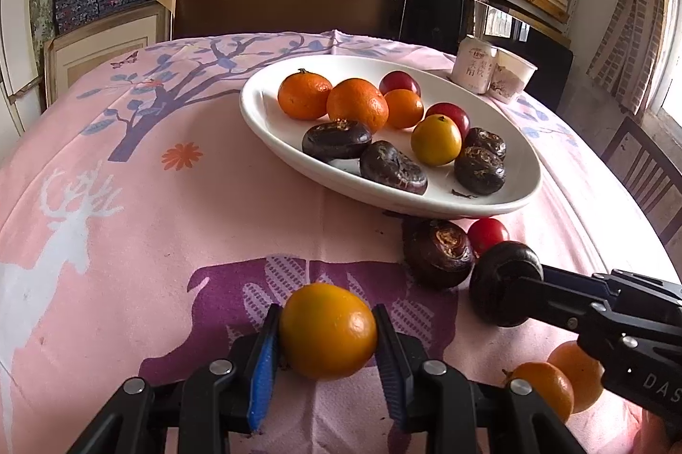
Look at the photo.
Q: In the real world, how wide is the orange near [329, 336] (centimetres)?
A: 3.5 centimetres
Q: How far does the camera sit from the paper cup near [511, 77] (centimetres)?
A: 33.9 centimetres
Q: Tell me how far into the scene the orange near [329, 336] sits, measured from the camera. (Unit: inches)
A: 3.7 inches
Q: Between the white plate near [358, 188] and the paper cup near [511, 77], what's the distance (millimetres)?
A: 413 millimetres
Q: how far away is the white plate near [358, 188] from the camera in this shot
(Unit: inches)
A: 5.4 inches
